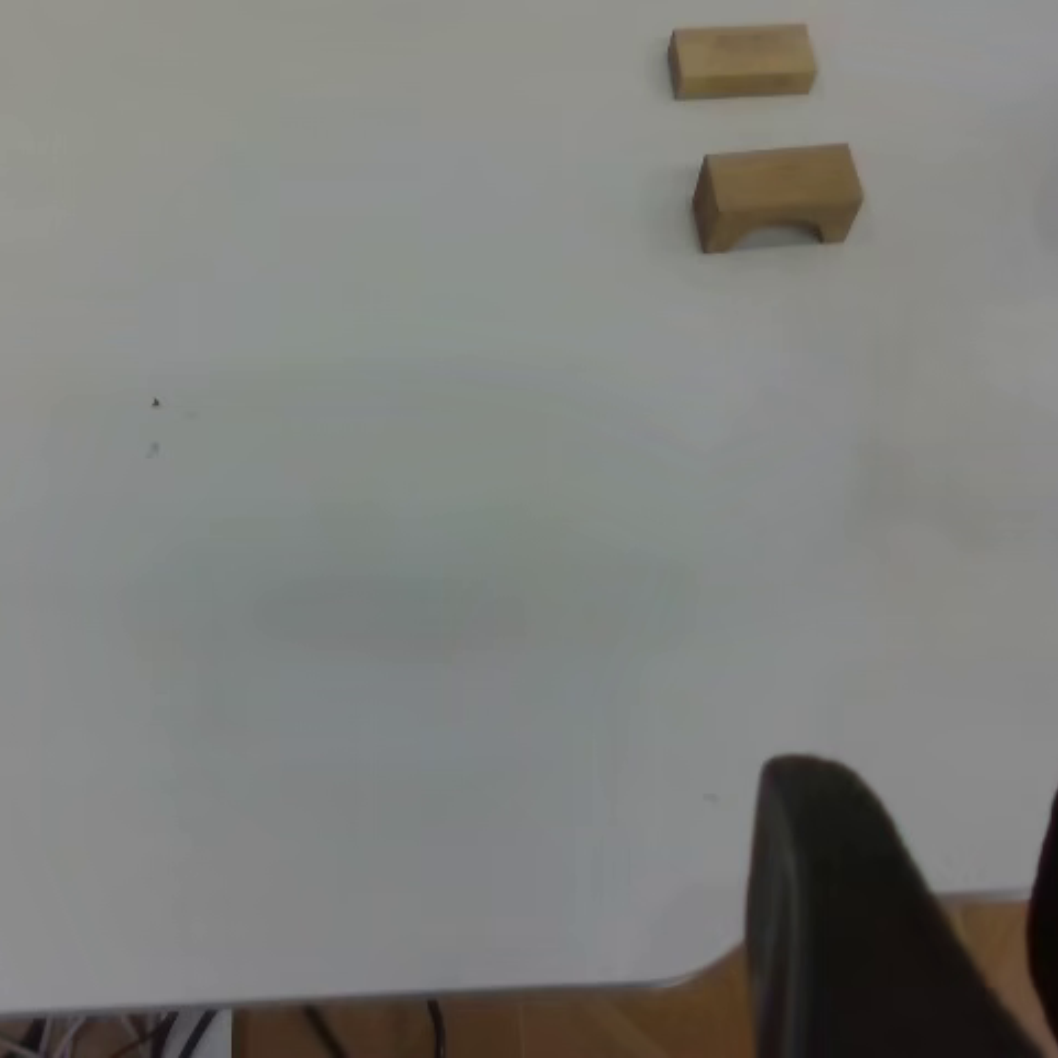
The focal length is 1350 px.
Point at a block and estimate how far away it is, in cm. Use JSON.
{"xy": [790, 186], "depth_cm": 54.7}
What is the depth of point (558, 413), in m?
0.538
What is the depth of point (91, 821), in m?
0.471
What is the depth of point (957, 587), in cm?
50.6
